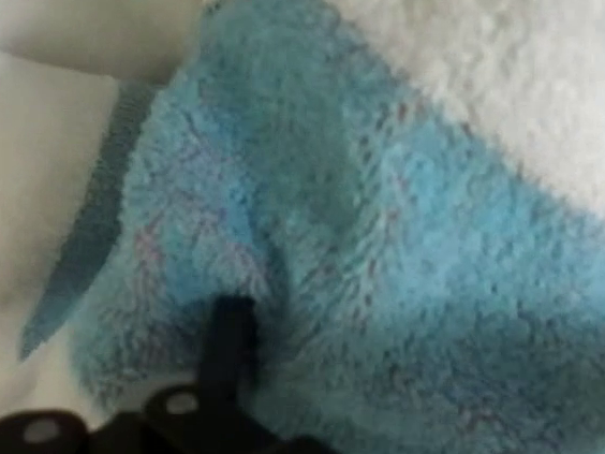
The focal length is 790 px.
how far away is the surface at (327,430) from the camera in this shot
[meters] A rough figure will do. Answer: 0.15
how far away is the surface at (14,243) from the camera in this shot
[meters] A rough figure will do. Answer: 0.28
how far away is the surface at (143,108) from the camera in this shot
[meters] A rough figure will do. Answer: 0.29
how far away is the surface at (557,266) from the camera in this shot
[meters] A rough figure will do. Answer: 0.14
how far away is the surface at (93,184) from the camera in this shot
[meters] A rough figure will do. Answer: 0.28
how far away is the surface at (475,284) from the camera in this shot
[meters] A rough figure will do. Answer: 0.14
